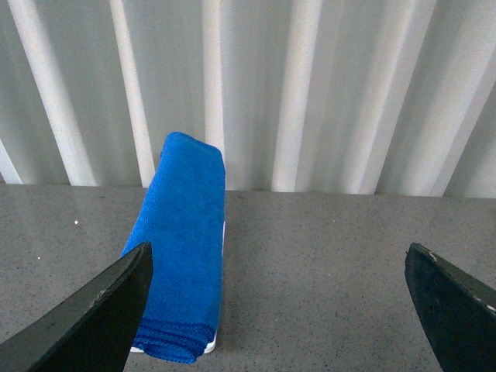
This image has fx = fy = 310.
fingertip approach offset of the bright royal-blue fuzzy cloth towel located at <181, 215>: 19.8cm.
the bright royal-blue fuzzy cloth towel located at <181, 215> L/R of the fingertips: Left.
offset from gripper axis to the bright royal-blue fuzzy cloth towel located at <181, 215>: 8.0cm left and 11.9cm down.
